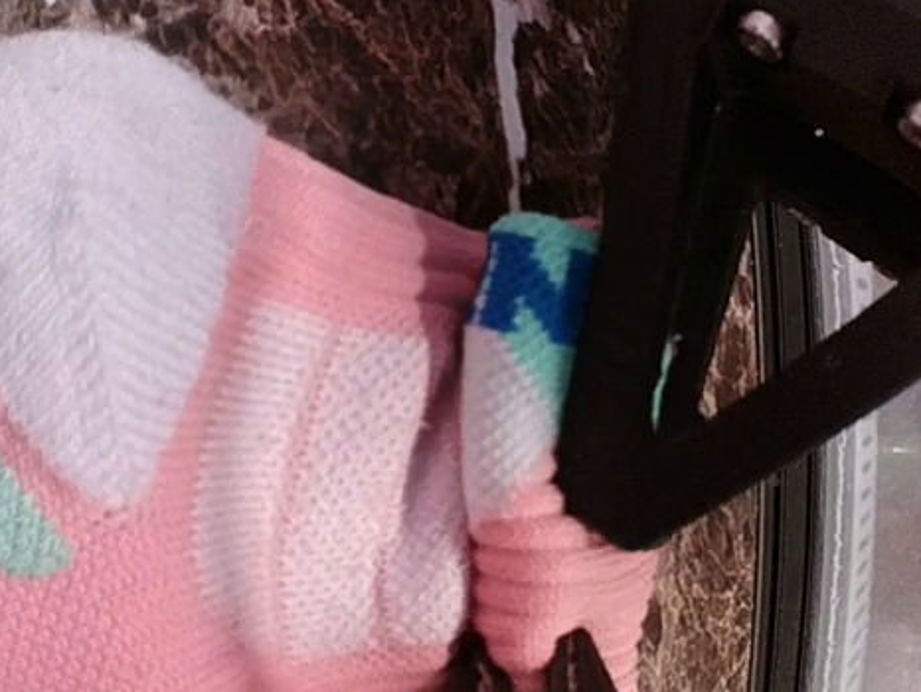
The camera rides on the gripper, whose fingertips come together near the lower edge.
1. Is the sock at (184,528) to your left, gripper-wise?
yes
